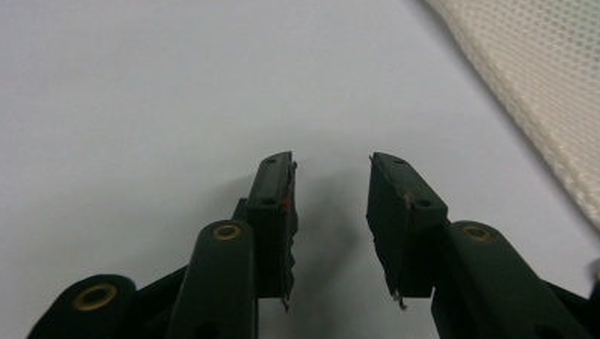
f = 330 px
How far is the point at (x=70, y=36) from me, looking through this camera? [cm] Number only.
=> 15.5
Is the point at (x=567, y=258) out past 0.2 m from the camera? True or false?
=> False
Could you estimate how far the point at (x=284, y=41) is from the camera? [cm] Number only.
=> 15.9
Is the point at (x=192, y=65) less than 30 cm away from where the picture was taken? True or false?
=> True
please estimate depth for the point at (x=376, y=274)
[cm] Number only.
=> 11.2
